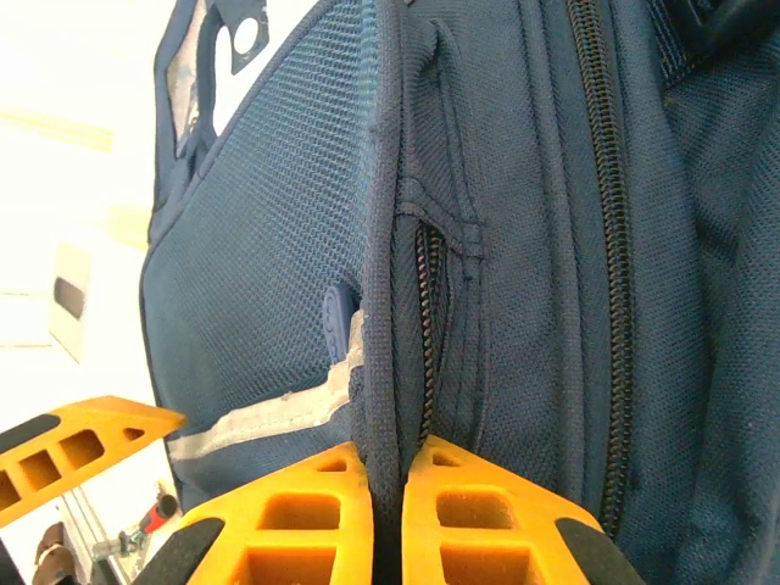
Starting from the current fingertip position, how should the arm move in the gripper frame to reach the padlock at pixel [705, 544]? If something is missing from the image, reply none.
none
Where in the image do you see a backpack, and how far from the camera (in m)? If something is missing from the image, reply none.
[536, 244], 0.110 m
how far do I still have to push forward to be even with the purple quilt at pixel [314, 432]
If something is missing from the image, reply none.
none
